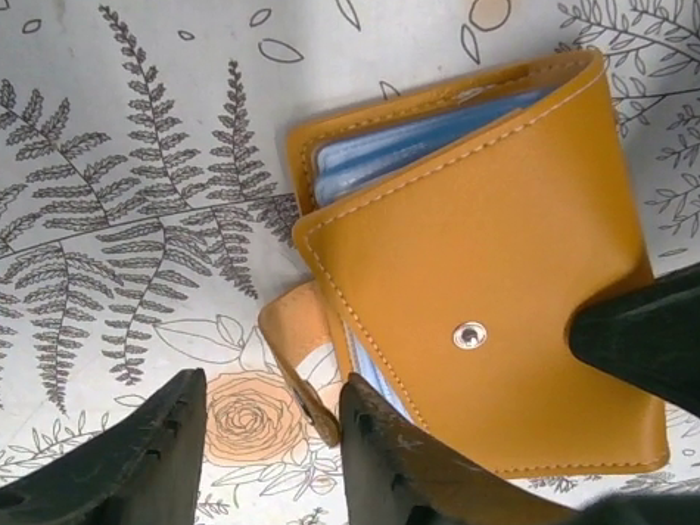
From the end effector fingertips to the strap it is 2.8 cm.
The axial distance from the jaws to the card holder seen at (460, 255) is 2.4 cm.
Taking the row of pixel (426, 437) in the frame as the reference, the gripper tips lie above it.
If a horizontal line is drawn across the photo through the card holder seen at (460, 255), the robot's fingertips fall below it.
